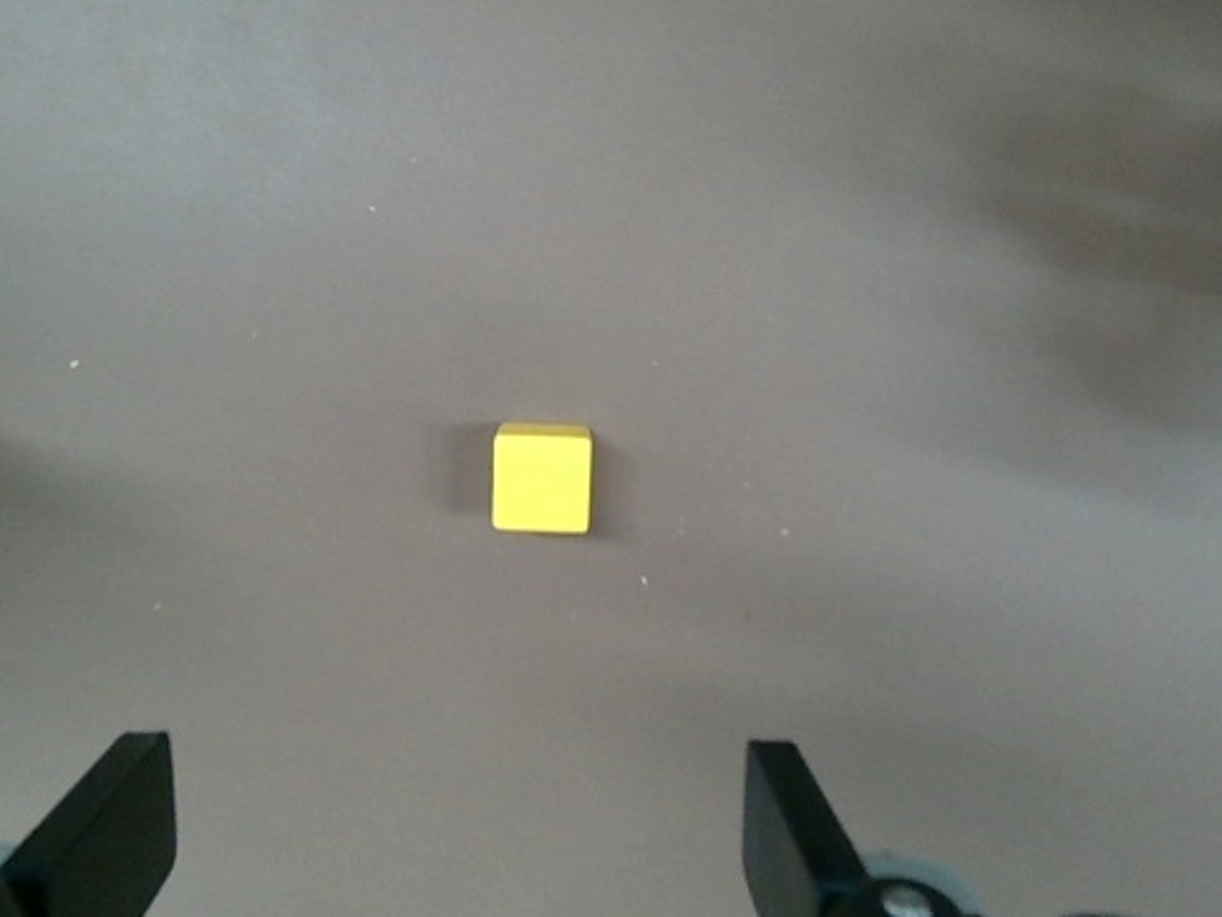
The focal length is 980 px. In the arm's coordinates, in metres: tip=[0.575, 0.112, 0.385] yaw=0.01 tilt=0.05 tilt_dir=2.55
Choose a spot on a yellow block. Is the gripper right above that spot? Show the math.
Yellow block: at (540, 457)
Going straight down, the gripper lands at: (532, 465)
Error right in the image ≈ 0.005 m
Error up in the image ≈ 0.004 m
Image right, in the arm's axes = (cos(yaw), sin(yaw)) = (cos(0.01), sin(0.01)) = (1.000, 0.010)
Image up, in the arm's axes = (-sin(yaw), cos(yaw)) = (-0.010, 1.000)
Move = error right × image right + error up × image up = 0.005 × (1.000, 0.010) + 0.004 × (-0.010, 1.000) = (0.005, 0.004) m
Goal = tip + move = (0.575, 0.112) + (0.005, 0.004) = (0.580, 0.116) m
Length of the move = √(0.005² + 0.004²) = 0.006 m
Lined up (within 0.02 m)? 0.006 < 0.02, so yes
